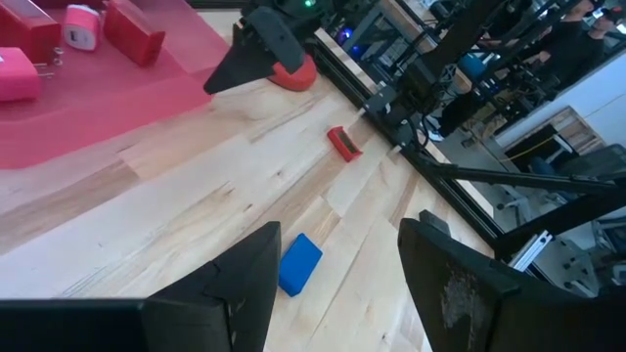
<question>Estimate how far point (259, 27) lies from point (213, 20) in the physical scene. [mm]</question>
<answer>Around 353 mm.</answer>
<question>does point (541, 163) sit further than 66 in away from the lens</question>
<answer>Yep.</answer>
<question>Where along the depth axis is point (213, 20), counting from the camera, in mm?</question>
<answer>Around 541 mm.</answer>
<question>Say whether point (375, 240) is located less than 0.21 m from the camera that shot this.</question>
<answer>Nope.</answer>
